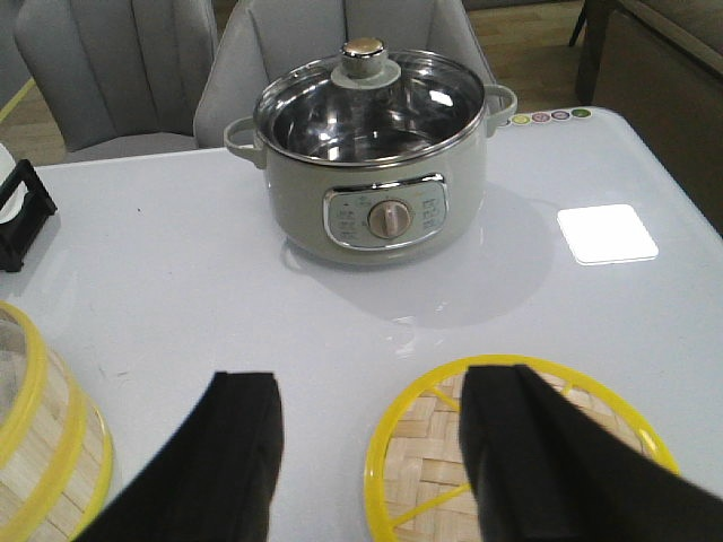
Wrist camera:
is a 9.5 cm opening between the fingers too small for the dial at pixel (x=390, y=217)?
no
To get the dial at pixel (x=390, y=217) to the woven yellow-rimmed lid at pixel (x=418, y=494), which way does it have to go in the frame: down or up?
down
